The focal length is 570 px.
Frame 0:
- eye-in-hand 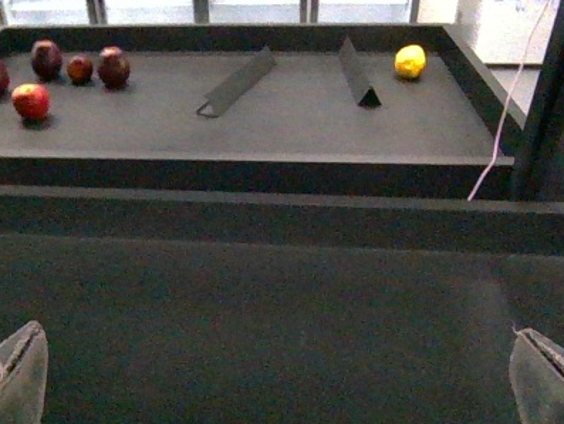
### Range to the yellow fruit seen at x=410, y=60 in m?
approx. 1.374 metres

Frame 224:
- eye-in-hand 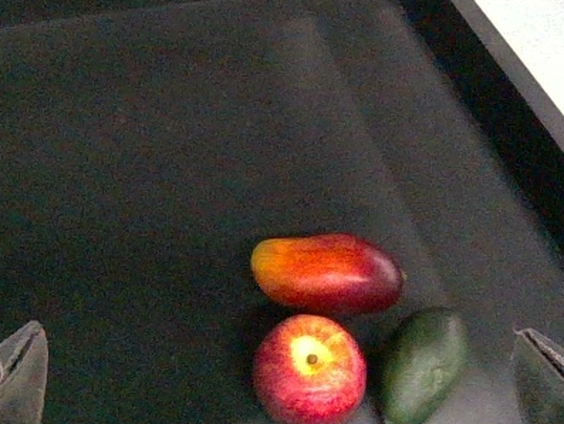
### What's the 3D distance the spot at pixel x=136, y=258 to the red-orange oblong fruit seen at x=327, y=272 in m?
approx. 0.169 metres

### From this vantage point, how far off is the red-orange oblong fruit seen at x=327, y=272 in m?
approx. 0.458 metres

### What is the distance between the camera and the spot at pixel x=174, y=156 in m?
approx. 0.571 metres

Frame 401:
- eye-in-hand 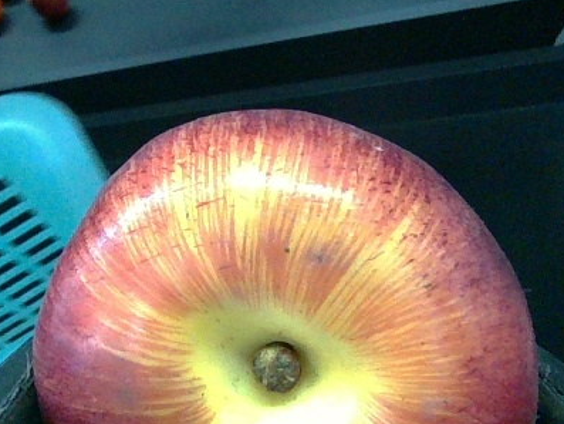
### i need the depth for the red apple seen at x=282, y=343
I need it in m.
approx. 0.076 metres

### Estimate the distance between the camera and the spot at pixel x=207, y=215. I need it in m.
approx. 0.071 metres

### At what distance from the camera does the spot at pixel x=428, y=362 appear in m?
approx. 0.071 metres

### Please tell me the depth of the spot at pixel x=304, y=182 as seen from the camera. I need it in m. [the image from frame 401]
approx. 0.071 metres

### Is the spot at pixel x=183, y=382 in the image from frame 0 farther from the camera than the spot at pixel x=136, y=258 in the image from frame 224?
yes

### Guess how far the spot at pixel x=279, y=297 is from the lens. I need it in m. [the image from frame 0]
approx. 0.725 metres

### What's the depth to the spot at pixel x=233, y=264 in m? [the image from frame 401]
approx. 0.070 metres

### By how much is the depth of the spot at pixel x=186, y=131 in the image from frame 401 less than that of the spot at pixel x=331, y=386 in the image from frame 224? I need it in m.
0.307 metres

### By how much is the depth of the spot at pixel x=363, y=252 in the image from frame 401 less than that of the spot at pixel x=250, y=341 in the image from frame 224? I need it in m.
0.387 metres

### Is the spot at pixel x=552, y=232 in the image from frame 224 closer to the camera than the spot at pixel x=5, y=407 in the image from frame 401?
no

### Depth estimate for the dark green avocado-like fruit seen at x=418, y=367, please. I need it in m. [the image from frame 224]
approx. 0.415 metres

